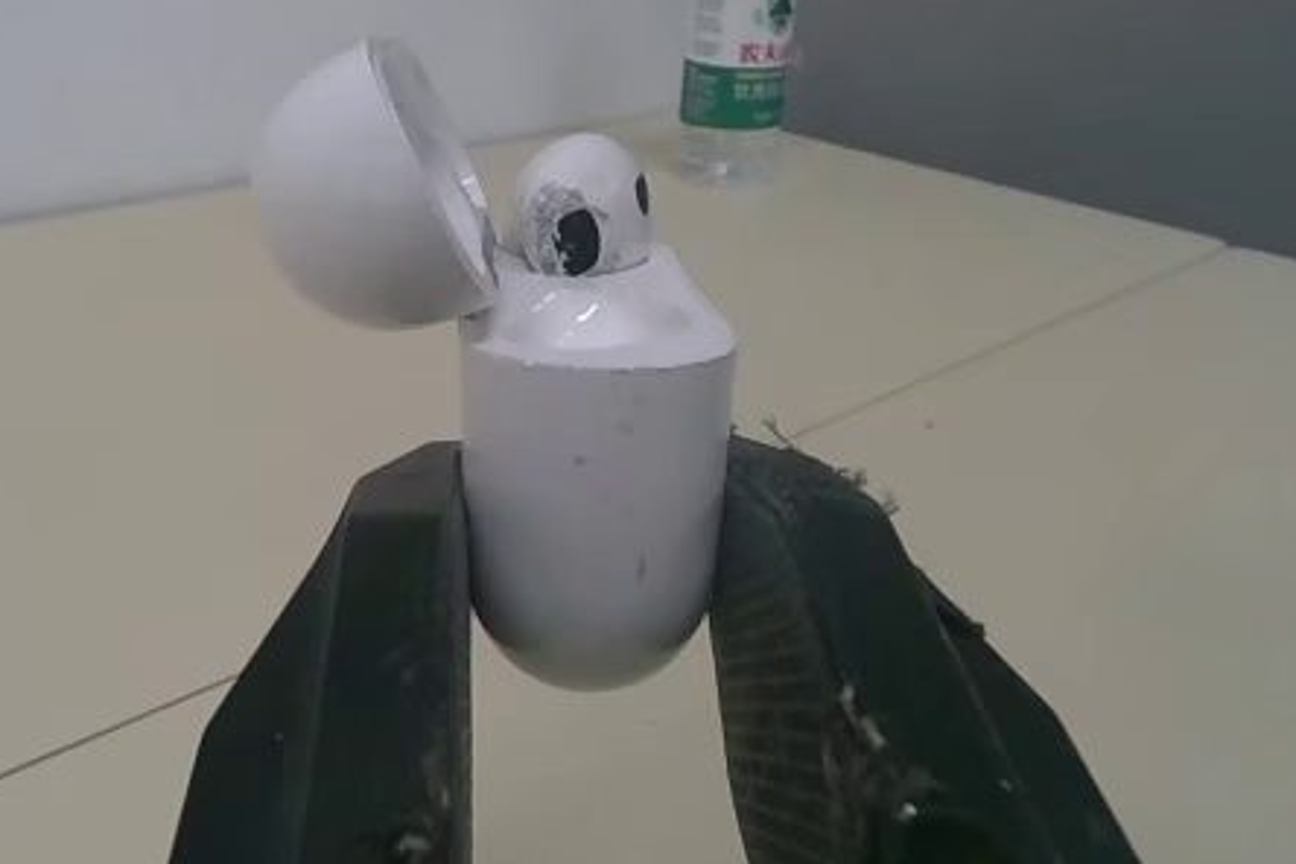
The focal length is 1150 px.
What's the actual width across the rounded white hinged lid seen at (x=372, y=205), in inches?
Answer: ~0.6 in
